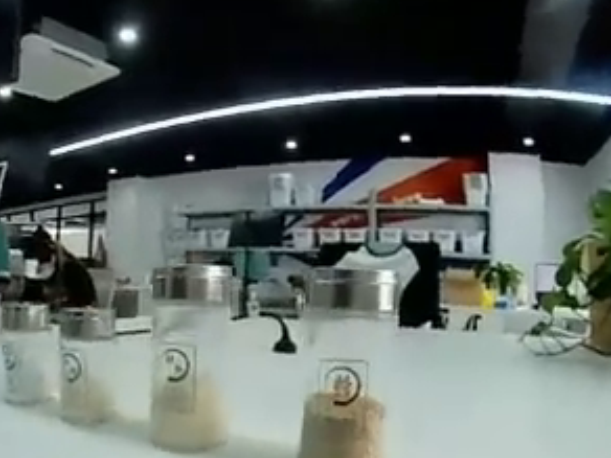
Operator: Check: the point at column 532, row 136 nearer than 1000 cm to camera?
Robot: yes
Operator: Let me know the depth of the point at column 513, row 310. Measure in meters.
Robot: roughly 2.594 m
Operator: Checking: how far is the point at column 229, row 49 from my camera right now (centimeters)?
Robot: roughly 384.6 cm
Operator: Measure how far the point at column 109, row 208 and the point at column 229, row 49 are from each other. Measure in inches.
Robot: roughly 124.8 in
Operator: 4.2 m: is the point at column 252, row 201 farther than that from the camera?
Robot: yes
